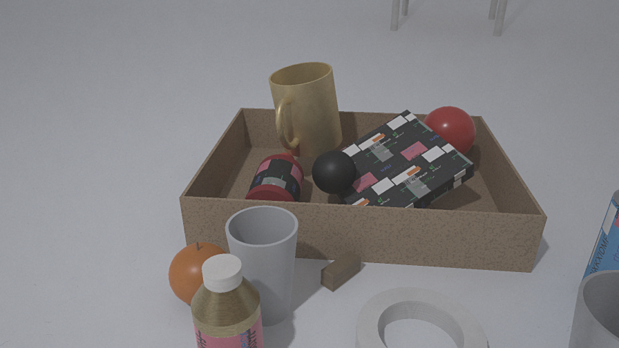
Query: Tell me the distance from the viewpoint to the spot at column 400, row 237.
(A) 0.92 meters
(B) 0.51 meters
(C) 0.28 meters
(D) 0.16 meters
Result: B
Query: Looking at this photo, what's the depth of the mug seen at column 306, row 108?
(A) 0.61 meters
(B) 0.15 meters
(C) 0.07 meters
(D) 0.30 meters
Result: A
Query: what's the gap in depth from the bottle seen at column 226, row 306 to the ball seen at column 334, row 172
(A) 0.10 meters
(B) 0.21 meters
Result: B
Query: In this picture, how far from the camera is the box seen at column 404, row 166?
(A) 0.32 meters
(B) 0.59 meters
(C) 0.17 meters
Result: B
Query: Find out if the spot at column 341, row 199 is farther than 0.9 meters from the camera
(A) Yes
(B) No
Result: B
